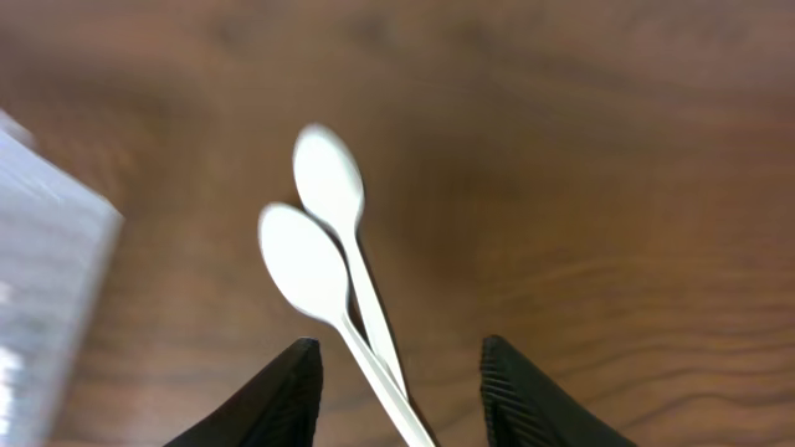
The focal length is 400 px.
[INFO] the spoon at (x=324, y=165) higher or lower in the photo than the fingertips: higher
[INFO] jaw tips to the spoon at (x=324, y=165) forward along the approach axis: 16.2 centimetres
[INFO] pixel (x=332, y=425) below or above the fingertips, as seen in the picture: below
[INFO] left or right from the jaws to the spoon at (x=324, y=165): left
